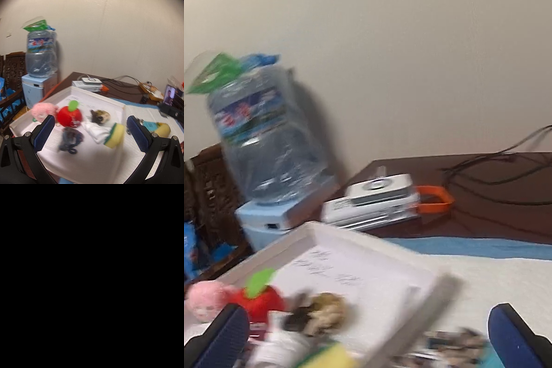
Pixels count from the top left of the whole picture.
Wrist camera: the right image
measured distance point column 217, row 285 to the patterned cloth near column 441, row 365: 266 millimeters
distance point column 388, row 308 to point column 301, row 171: 578 millimeters
lens-to-patterned cloth near column 441, row 365 distance: 159 millimeters
point column 379, row 277 observed depth: 326 millimeters
point column 301, row 171 observed depth: 782 millimeters
point column 527, row 243 depth (from camera): 309 millimeters
point column 217, row 285 camera depth: 292 millimeters
depth excess of point column 517, row 204 over point column 388, row 308: 135 millimeters
